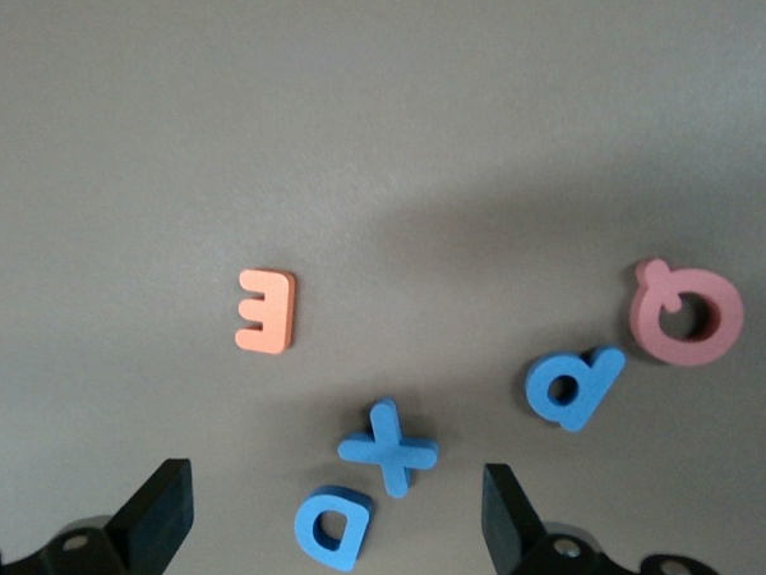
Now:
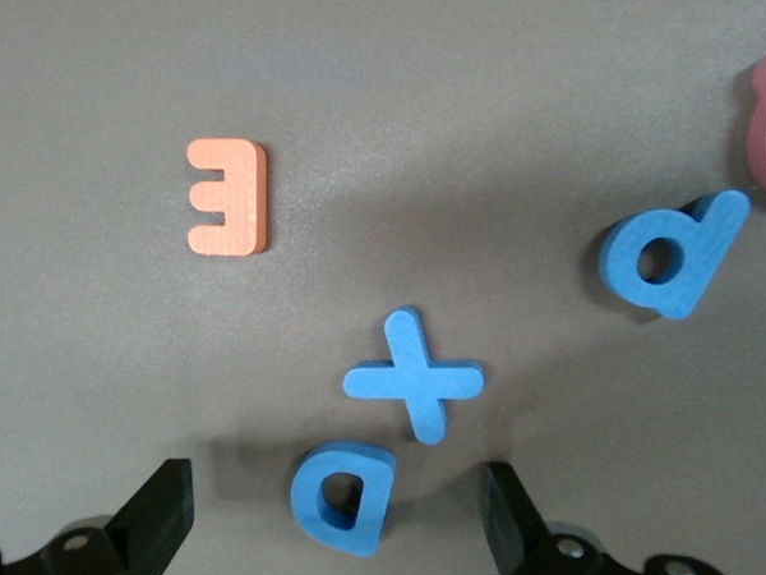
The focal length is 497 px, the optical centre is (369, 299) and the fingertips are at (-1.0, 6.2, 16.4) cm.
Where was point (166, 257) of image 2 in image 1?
[216, 349]
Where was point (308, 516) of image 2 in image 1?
[305, 539]
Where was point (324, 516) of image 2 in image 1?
[317, 539]
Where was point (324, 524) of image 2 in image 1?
[317, 545]
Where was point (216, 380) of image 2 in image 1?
[243, 438]
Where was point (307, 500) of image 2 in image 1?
[305, 527]
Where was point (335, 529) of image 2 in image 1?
[324, 549]
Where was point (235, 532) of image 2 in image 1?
[250, 545]
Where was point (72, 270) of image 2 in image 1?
[145, 350]
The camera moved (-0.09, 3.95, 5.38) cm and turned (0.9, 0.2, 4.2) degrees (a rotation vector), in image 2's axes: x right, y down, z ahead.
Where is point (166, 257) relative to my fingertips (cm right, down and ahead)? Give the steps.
Same point in image 1: (216, 349)
Lens distortion: small
With the camera's turn undone = (216, 349) rotated by (-0.9, -0.2, -4.2) degrees = (218, 368)
Parallax in y = 368 - 257 = 111 px
Pixels from centre = 368 - 299 = 69 px
Depth = (focal length * move down - pixels from centre * move ahead) / parallax = (497 * 3.95 - 69 * 5.38) / 111 = (1963.15 - 371.22) / 111 = 1591.93 / 111 = 14.3 cm
Right of the camera = (x - centre x) * depth / focal length = (166 - 369) * 14.3 / 497 = -5.8 cm
Down from the camera = (y - centre y) * depth / focal length = (257 - 299) * 14.3 / 497 = -1.2 cm
Offset = (right, down, depth) - fingertips = (-5.8, -1.2, 14.3) - (-1.0, 6.2, 16.4) = (-4.8, -7.4, -2.1) cm
Is that point where the fingertips would close? no
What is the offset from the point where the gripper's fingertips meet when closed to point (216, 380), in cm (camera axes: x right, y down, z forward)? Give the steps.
Same point in image 1: (243, 438)
Lens distortion: small
With the camera's turn undone = (243, 438) rotated by (-0.9, -0.2, -4.2) degrees = (251, 456)
Parallax in y = 456 - 380 = 76 px
Pixels from centre = 456 - 299 = 157 px
Depth = (focal length * move down - pixels from centre * move ahead) / parallax = (497 * 3.95 - 157 * 5.38) / 76 = (1963.15 - 844.66) / 76 = 1118.49 / 76 = 14.7 cm
Right of the camera = (x - centre x) * depth / focal length = (216 - 369) * 14.7 / 497 = -4.5 cm
Down from the camera = (y - centre y) * depth / focal length = (380 - 299) * 14.7 / 497 = 2.4 cm
Offset = (right, down, depth) - fingertips = (-4.5, 2.4, 14.7) - (-1.0, 6.2, 16.4) = (-3.5, -3.8, -1.7) cm
Is that point where the fingertips would close? no
